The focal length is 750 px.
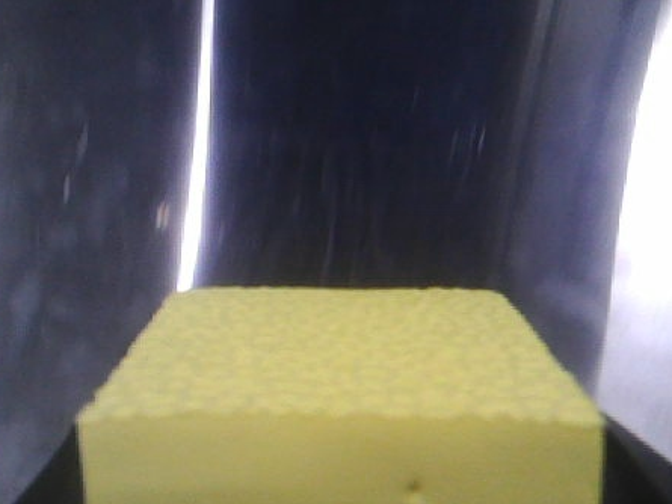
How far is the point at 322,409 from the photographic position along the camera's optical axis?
72 millimetres

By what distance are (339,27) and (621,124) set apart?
0.371ft

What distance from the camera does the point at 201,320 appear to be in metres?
0.099

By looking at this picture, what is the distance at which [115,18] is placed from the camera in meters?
0.295

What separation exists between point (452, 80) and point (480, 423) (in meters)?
0.228

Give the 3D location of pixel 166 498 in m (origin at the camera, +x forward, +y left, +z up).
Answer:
(0.073, 0.016, -0.024)

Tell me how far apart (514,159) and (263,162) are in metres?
0.090

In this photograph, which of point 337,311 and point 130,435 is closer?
point 130,435

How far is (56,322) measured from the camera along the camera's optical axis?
0.789 feet

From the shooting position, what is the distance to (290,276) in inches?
10.01

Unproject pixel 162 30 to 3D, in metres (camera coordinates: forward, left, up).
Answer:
(0.295, 0.067, 0.086)

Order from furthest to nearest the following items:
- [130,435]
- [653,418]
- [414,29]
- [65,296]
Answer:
[414,29] → [65,296] → [653,418] → [130,435]

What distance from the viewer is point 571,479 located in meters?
0.075

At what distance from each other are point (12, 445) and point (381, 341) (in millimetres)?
182

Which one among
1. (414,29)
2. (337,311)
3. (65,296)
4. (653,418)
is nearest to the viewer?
(337,311)

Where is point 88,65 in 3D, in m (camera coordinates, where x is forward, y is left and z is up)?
(0.287, 0.094, 0.071)

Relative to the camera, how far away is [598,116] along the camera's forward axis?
270 millimetres

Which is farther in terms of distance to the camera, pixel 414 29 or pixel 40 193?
pixel 414 29

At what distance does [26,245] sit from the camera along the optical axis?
25.2 cm

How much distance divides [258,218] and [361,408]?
0.639 ft

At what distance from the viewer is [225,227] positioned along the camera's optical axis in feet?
0.857

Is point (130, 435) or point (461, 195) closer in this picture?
point (130, 435)

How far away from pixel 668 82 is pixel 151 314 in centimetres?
20.0
